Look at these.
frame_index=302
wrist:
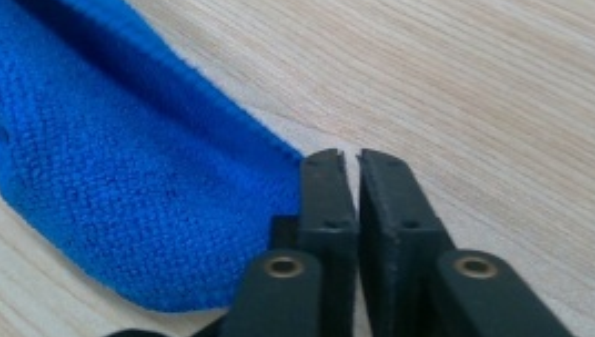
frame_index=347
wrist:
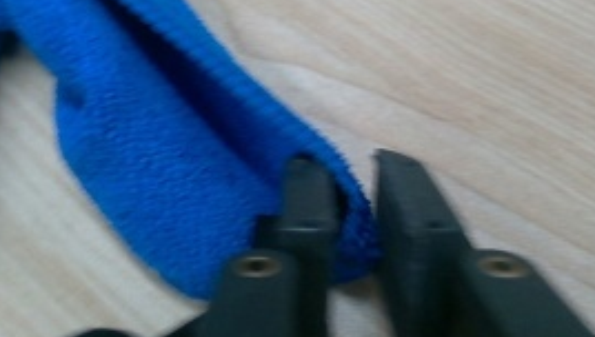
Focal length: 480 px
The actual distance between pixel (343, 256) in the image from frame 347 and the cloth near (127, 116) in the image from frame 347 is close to 5.2 cm.
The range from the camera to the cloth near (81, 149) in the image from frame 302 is 10.4 cm.
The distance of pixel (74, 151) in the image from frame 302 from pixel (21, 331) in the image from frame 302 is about 4.9 cm.
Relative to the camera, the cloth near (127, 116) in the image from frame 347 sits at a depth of 9.9 cm.
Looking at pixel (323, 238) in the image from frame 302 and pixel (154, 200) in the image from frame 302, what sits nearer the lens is pixel (323, 238) in the image from frame 302.
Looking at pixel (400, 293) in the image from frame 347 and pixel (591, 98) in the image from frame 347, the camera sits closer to pixel (400, 293) in the image from frame 347.
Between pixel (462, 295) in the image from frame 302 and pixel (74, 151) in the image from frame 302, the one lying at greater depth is pixel (74, 151) in the image from frame 302.
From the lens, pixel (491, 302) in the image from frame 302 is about 6.0 cm away.
